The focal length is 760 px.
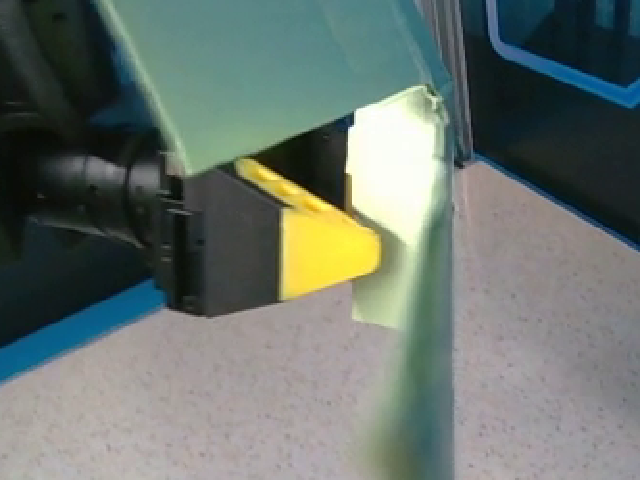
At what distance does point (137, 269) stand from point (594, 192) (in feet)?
1.707

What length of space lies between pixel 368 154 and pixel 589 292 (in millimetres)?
496

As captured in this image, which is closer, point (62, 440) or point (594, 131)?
point (62, 440)

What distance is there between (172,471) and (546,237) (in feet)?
1.463

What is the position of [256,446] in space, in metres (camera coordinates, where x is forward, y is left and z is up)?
(0.642, 0.053, -0.175)

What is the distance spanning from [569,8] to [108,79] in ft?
1.769

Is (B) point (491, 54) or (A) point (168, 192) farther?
(B) point (491, 54)

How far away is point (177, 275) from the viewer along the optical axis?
30.2cm

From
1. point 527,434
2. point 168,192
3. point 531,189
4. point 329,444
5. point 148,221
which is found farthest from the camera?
point 531,189

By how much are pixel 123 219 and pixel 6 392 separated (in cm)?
49.9

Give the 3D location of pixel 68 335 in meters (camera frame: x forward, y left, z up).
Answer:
(0.837, 0.263, -0.102)

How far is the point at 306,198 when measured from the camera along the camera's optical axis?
282 millimetres

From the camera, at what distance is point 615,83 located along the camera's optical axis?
28.19 inches

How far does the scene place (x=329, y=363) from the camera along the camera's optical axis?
70.5cm

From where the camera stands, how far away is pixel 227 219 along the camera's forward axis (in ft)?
0.926

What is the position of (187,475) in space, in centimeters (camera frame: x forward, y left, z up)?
(63.2, 10.9, -19.6)

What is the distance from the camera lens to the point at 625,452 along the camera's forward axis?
1.800 ft

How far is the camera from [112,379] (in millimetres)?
754

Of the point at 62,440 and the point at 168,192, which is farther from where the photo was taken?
the point at 62,440

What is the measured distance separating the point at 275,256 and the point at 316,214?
21mm

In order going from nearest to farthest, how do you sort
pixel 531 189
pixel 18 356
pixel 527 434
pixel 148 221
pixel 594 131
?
pixel 148 221, pixel 527 434, pixel 594 131, pixel 18 356, pixel 531 189

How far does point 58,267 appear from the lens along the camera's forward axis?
0.846 metres

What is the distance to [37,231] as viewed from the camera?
821 millimetres
